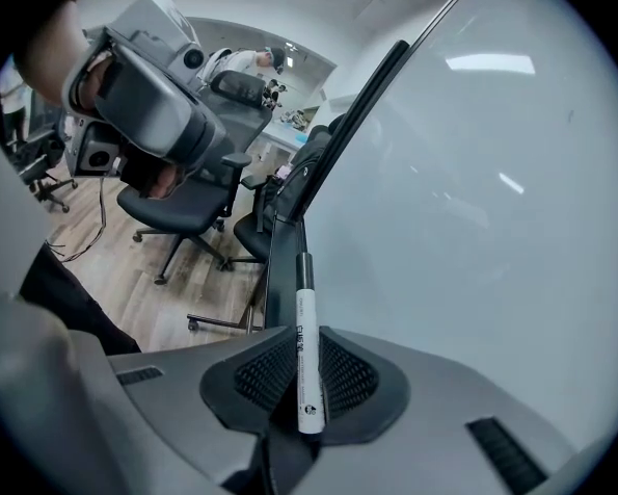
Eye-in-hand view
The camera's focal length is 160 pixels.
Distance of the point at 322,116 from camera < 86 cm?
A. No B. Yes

A. No

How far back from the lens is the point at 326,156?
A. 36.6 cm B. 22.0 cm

B. 22.0 cm

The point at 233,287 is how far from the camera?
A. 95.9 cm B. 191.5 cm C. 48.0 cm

A. 95.9 cm

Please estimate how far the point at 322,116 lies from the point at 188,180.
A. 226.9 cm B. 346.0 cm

A. 226.9 cm

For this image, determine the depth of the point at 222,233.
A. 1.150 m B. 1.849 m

A. 1.150 m

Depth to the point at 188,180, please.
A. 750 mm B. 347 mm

A. 750 mm

